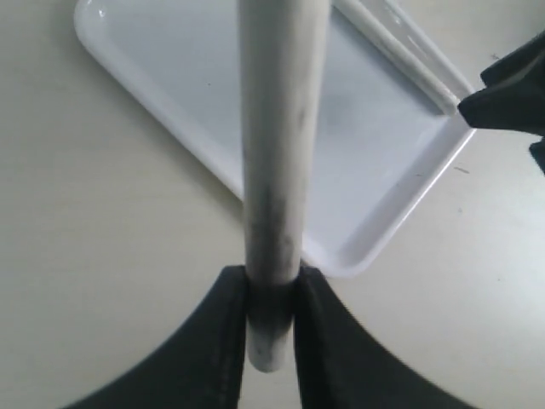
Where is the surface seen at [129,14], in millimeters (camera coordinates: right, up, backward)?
(-94, 113, -281)

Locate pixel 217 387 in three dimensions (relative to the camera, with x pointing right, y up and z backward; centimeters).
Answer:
(-0.8, -3.0, -6.3)

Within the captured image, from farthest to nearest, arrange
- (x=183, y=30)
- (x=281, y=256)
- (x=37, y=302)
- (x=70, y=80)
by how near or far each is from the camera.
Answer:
(x=183, y=30) > (x=70, y=80) > (x=37, y=302) > (x=281, y=256)

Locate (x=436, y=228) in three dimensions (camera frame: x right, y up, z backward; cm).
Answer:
(12.6, -3.3, -32.1)

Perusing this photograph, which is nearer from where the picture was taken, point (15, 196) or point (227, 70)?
point (15, 196)

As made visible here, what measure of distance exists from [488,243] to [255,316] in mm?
281

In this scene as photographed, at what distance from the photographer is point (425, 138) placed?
0.33m

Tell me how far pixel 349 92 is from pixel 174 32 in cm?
13.2

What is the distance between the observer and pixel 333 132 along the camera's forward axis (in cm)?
30.7

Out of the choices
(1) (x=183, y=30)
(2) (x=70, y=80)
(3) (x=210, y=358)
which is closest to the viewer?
(3) (x=210, y=358)

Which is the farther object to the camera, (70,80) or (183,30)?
(183,30)

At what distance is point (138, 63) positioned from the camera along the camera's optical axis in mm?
278

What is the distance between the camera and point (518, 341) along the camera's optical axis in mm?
328

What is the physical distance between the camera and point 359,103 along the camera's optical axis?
315 millimetres

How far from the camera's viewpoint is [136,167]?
269 mm

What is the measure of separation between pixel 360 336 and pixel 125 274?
209 mm

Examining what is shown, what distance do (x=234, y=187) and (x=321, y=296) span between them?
190mm

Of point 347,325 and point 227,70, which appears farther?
point 227,70

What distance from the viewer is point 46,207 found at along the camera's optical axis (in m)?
0.25

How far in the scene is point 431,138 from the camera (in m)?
0.33

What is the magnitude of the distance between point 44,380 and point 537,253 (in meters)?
0.36

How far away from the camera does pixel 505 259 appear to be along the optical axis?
33.4 centimetres

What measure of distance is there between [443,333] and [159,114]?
0.26 meters
